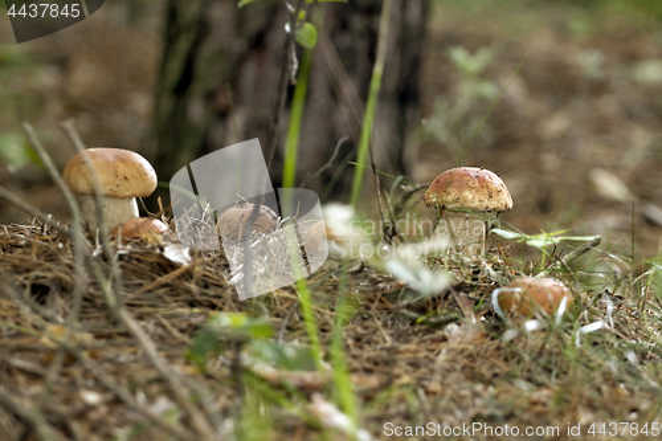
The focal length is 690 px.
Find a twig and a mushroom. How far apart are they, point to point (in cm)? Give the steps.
Twig: at (76, 220), depth ≈ 44.2 cm
Mushroom: at (111, 184), depth ≈ 56.0 cm
Difference in the image plane ≈ 3.2 cm
Depth difference = 56.0 − 44.2 = 11.8 cm
Distance = √(difference in the image plane² + depth difference²) = √(3.2² + 11.8²) = 12.2 cm
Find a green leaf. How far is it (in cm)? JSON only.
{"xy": [283, 355], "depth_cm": 42.8}
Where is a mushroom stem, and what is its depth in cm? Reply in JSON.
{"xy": [110, 211], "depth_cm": 60.3}
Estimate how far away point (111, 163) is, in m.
0.562
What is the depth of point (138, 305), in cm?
50.5
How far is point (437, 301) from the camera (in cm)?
55.0
